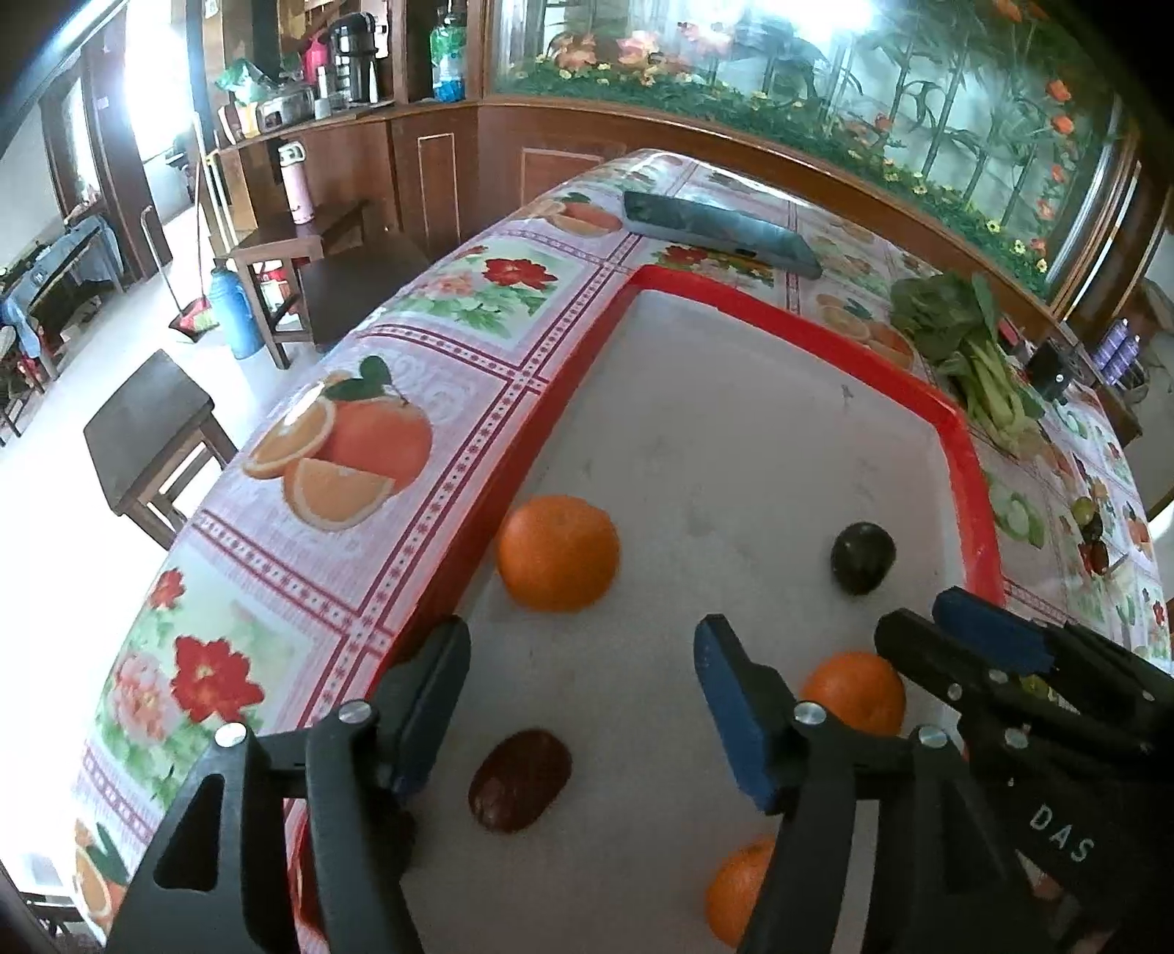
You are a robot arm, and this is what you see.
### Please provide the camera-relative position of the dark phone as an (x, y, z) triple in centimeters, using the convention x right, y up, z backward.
(10.4, 20.9, -28.8)

